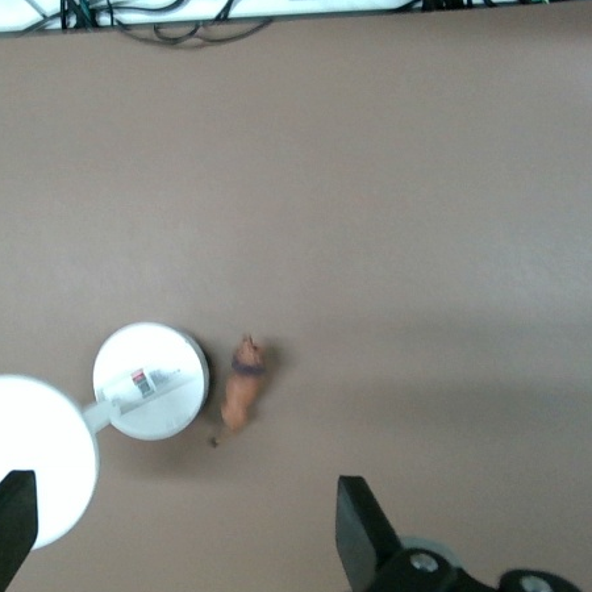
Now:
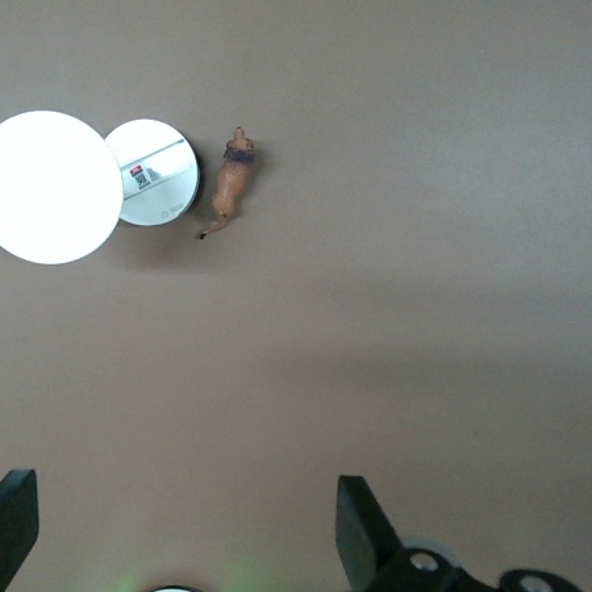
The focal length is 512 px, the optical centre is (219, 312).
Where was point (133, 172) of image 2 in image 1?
[136, 380]
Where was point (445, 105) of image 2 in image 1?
[485, 290]
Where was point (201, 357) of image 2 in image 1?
[219, 580]
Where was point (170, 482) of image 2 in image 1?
out of view
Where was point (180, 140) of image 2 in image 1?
[186, 343]
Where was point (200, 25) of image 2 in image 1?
[205, 221]
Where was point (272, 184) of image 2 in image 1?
[292, 383]
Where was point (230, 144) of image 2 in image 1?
[238, 356]
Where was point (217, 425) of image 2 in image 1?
out of view
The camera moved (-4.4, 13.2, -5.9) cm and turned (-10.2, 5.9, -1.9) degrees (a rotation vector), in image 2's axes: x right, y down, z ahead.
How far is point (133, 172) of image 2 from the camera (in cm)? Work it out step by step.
In image 1: (136, 380)
Lens distortion: small
With the camera's turn undone = (136, 380) rotated by (10.2, -5.9, 1.9) degrees = (81, 285)
Shift in y = 285 − 172 = 113 px
Pixels from centre = 285 − 312 = -27 px
Depth = (focal length × move down − pixels from centre × move ahead) / shift = (512 × 13.2 − (-27) × (-5.9)) / 113 = (6758.4 − 159.3) / 113 = 6599.1 / 113 = 58.4 cm
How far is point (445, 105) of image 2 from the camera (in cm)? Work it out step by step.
In image 1: (485, 290)
Lens distortion: small
With the camera's turn undone = (485, 290) rotated by (10.2, -5.9, 1.9) degrees = (428, 208)
Shift in y = 208 − 105 = 103 px
Pixels from centre = 208 − 312 = -104 px
Depth = (focal length × move down − pixels from centre × move ahead) / shift = (512 × 13.2 − (-104) × (-5.9)) / 103 = (6758.4 − 613.6) / 103 = 6144.8 / 103 = 59.7 cm
